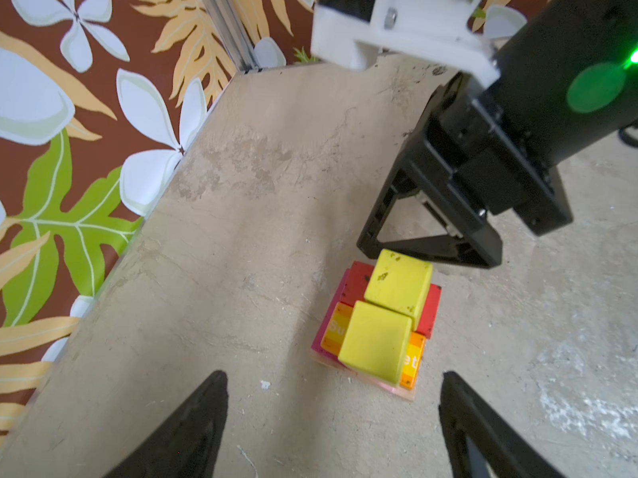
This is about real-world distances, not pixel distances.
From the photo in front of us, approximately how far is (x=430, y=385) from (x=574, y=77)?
0.564 feet

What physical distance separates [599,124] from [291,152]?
283 millimetres

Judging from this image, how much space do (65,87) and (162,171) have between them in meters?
0.129

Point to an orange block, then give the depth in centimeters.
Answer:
(333, 331), 17.0 centimeters

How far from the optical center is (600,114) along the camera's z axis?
0.092 m

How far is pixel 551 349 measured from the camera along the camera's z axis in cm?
16.7

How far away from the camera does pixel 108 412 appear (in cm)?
24.2

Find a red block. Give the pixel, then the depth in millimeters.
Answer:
(355, 282), 181 millimeters

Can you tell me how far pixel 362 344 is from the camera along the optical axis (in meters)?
0.133

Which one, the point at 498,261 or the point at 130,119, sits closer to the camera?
the point at 498,261

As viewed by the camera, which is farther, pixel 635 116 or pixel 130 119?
pixel 130 119

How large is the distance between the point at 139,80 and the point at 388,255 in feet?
1.331

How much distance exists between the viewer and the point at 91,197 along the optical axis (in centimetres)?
33.2

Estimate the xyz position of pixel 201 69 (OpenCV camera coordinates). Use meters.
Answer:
(-0.192, -0.264, 0.453)

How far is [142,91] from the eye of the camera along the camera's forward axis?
14.68 inches

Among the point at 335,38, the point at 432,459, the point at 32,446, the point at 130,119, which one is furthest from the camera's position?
the point at 130,119

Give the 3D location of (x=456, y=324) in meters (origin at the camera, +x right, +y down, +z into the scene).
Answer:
(0.101, 0.058, 0.191)

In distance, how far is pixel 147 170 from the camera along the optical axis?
1.277 feet

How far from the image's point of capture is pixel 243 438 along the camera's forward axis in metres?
0.199
